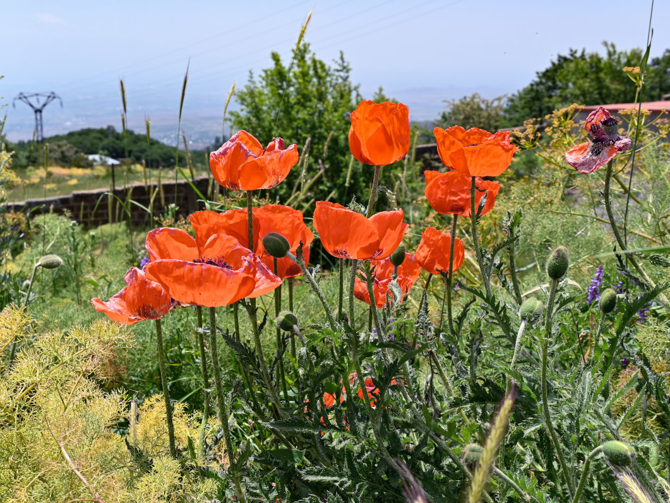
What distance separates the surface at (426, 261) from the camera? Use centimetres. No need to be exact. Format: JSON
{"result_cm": 69}
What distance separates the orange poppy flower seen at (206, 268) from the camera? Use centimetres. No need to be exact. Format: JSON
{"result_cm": 61}
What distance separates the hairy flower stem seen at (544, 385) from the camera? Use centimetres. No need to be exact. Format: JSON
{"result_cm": 62}
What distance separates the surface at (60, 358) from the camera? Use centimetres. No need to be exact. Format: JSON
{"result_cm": 67}
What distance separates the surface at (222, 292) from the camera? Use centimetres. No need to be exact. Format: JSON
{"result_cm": 62}
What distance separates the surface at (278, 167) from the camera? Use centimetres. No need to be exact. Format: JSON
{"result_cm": 65}
